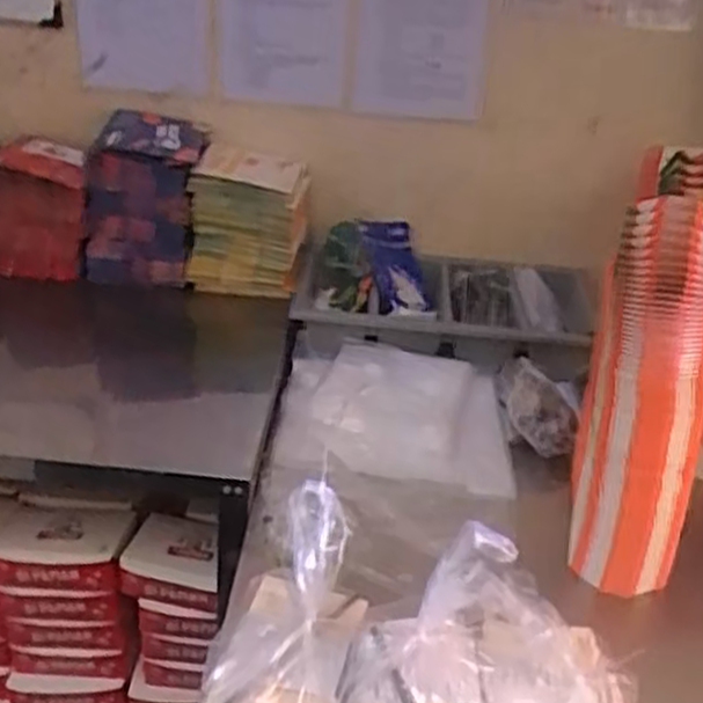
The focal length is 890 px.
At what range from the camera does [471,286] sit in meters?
1.574

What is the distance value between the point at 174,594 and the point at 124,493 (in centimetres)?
18.8

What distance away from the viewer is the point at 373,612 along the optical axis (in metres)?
0.855

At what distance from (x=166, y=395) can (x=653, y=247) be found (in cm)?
92.4

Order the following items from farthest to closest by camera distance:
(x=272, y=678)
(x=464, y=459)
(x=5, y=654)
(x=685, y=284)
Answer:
(x=5, y=654) > (x=464, y=459) > (x=685, y=284) > (x=272, y=678)

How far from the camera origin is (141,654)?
132.9 cm

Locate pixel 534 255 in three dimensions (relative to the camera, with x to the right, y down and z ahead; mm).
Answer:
(340, -179, 1647)

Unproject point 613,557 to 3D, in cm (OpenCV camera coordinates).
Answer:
(28.4, 22.4, 96.7)

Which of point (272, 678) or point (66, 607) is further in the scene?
point (66, 607)

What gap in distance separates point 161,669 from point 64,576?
23.3cm

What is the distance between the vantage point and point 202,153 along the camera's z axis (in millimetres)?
1390

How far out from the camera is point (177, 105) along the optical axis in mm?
1485

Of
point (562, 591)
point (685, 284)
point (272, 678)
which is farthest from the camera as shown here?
point (562, 591)

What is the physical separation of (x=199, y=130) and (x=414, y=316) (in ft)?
1.574

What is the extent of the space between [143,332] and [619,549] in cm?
93.3

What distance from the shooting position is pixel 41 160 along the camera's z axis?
1466mm

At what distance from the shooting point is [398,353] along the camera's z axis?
1.390 m

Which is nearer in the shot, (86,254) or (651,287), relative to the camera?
(651,287)

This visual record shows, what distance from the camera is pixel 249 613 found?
0.879m

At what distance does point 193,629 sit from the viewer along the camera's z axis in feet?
4.108

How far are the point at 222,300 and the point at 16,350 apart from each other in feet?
1.309

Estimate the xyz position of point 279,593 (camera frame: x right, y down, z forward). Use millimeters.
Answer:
(-72, 241, 883)

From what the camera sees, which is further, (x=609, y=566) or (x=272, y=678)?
(x=609, y=566)
